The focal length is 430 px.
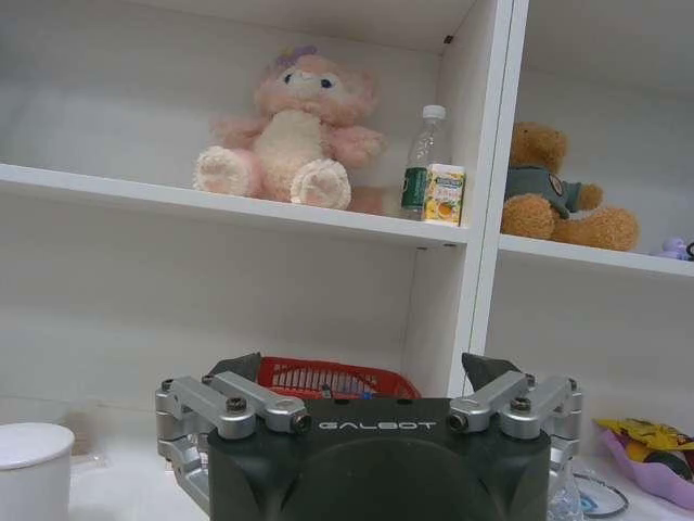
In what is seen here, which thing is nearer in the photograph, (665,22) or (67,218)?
(665,22)

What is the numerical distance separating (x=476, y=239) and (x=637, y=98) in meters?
0.537

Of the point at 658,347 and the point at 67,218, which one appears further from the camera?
the point at 658,347

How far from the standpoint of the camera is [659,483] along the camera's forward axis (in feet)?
2.013

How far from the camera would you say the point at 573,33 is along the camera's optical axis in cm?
62.1

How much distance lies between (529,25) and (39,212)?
82.1 cm

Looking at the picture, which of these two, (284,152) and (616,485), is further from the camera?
(616,485)

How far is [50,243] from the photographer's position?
692 millimetres

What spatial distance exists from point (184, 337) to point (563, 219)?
62.8 cm

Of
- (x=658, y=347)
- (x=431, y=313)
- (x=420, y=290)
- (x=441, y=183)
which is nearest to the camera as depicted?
(x=441, y=183)

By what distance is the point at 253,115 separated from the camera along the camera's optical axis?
2.338 feet

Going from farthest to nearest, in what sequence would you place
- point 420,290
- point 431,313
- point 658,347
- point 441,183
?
point 658,347 > point 420,290 > point 431,313 > point 441,183

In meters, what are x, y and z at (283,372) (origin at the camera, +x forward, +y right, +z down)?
(0.711, -0.097, 0.182)

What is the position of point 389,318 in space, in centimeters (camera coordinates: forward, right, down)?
(73.6, 8.4, 9.4)

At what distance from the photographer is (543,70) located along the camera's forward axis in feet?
2.421

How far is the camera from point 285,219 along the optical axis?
0.491m

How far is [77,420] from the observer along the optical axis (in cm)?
59.6

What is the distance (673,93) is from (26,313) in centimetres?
118.3

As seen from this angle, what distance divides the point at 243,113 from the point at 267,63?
0.310ft

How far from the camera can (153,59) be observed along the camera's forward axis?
70.0 centimetres

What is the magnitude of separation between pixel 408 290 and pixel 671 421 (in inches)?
21.82

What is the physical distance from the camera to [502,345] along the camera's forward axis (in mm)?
754

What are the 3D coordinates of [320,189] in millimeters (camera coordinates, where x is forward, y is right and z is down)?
(501, -25, -88)
